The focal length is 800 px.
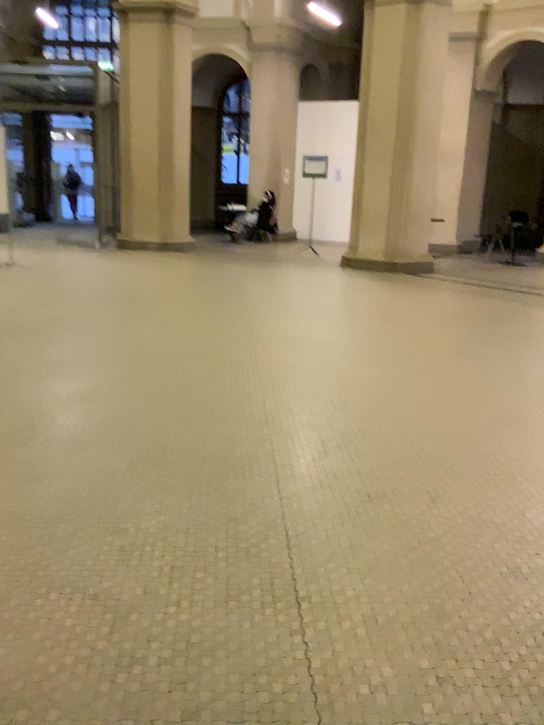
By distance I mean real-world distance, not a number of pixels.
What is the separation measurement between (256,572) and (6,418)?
6.95 ft

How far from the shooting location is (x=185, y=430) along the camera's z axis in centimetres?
426

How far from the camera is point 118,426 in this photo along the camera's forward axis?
4.28 metres

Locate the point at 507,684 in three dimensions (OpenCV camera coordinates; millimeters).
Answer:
(650, 890, 2199)

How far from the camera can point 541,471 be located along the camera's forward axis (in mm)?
3931

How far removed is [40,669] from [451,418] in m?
3.05

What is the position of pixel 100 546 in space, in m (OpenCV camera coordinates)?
(-0.64, 0.68, 2.93)

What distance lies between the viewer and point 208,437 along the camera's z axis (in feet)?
13.7

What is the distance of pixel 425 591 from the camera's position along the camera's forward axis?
2708 millimetres

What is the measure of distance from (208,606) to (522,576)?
114 centimetres

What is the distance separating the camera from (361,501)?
3.46 meters

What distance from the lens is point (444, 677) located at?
2.22 meters

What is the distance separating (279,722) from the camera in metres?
2.01

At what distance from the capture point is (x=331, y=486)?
11.8 feet

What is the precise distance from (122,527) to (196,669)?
0.99m

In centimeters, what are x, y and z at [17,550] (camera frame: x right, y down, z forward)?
(-93, 69, 286)
